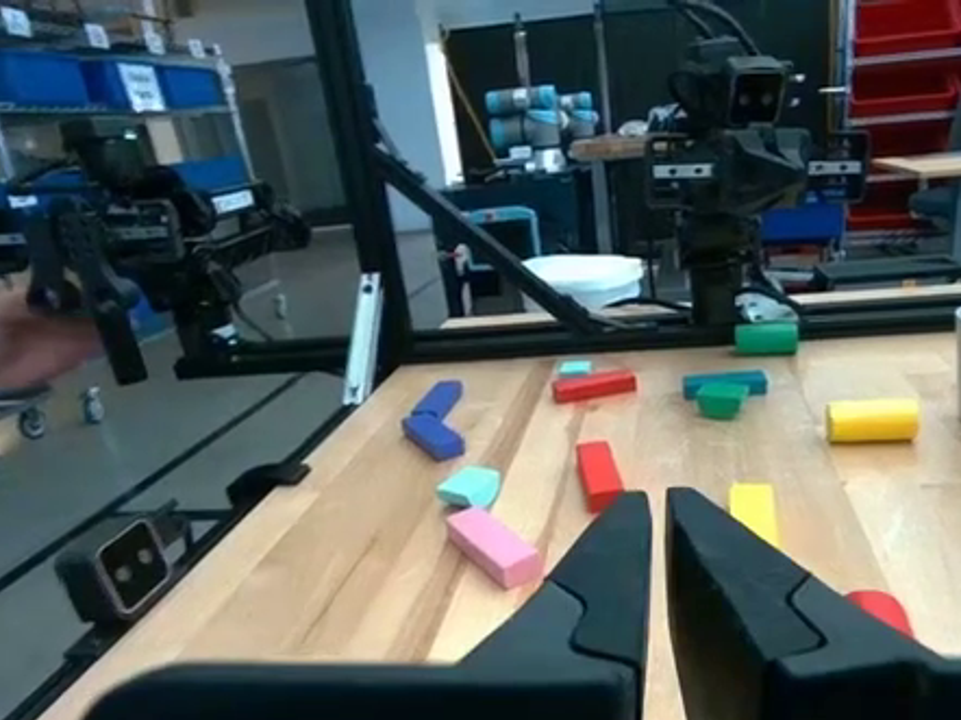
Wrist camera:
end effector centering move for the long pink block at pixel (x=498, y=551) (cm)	6.1 to the left and 17.0 down
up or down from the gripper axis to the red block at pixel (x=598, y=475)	down
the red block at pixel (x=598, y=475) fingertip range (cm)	36.8
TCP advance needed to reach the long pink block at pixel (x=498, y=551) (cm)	25.0
